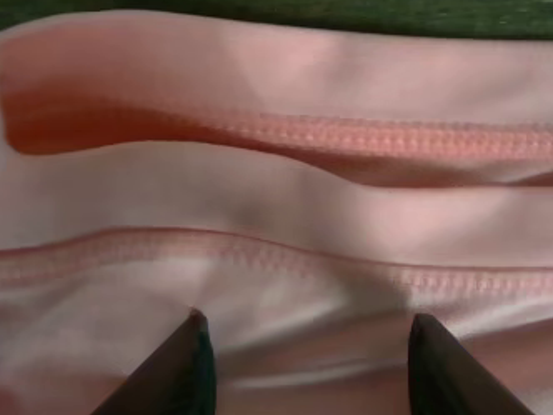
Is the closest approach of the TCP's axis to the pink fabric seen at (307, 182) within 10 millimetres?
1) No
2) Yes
1) No

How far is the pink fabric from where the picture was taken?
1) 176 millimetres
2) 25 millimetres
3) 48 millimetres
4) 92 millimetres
4) 92 millimetres

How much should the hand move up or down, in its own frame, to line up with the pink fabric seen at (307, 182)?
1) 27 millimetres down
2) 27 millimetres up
2) 27 millimetres up

